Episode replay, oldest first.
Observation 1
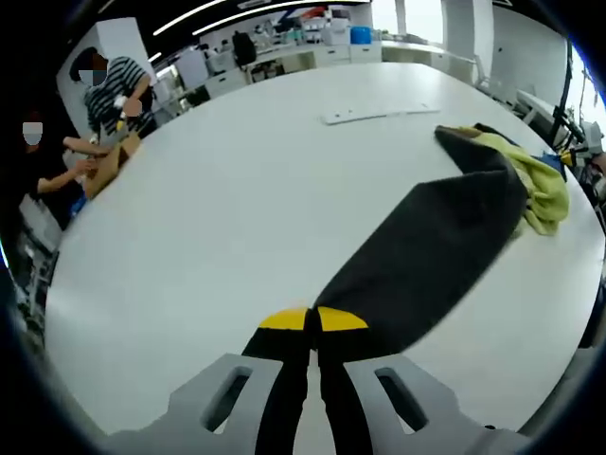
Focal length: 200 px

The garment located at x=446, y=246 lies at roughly 0.163 m from the camera.
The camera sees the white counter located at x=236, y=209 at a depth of 0.249 m.
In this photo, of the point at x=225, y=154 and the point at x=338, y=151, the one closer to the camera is the point at x=338, y=151.
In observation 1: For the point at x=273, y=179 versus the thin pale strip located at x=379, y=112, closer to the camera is the point at x=273, y=179.
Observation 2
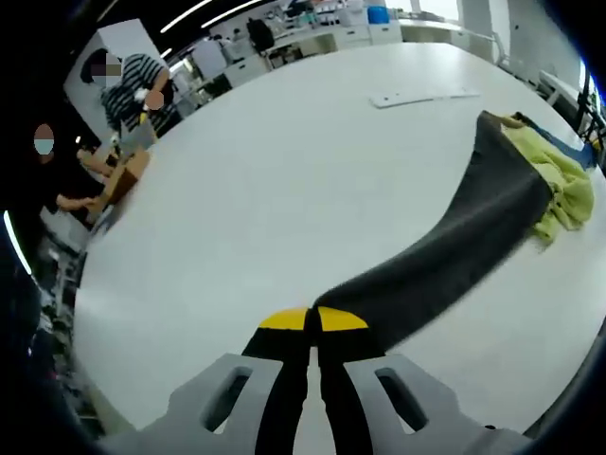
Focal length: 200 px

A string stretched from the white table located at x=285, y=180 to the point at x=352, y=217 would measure 0.112 m.
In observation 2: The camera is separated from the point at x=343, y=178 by 0.244 m.
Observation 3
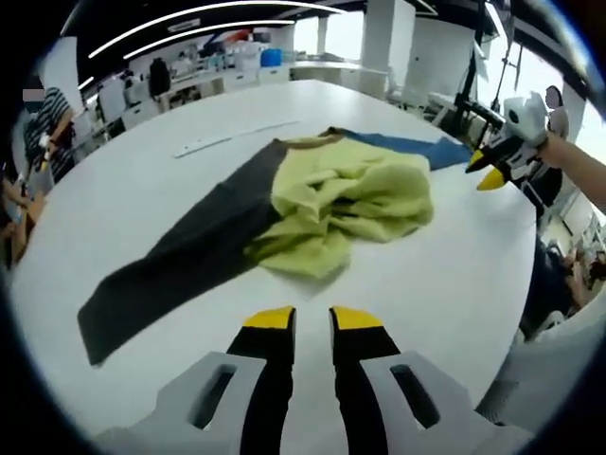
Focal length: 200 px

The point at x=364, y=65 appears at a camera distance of 3.105 m.
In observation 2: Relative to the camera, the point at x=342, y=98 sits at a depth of 0.357 m.
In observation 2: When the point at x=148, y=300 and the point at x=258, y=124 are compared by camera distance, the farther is the point at x=258, y=124.
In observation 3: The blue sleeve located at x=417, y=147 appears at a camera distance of 0.377 m.
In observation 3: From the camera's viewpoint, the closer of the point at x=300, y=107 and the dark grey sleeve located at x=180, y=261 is the dark grey sleeve located at x=180, y=261.
